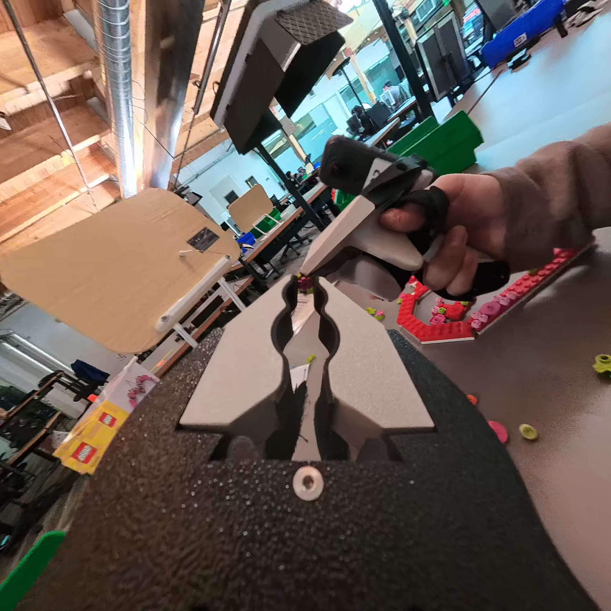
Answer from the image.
Tell me whether the spot at (x=267, y=399) is closer to the camera than the spot at (x=572, y=390).
(a) Yes
(b) No
a
Find the real distance, not the image one, between the spot at (x=572, y=390) and the spot at (x=436, y=443).
(a) 12 cm
(b) 17 cm
b
how far is it the spot at (x=306, y=315) to the spot at (x=10, y=407)
(a) 1379 cm
(b) 698 cm
b
Find the distance between the spot at (x=10, y=407) and the camera.
(a) 218 cm
(b) 462 cm
b
Out of the spot at (x=436, y=443) and the spot at (x=306, y=315), which one is the farther away?
(a) the spot at (x=306, y=315)
(b) the spot at (x=436, y=443)
a
Could you check if the spot at (x=138, y=8) is closer to the camera than 100 cm?
(a) No
(b) Yes
a
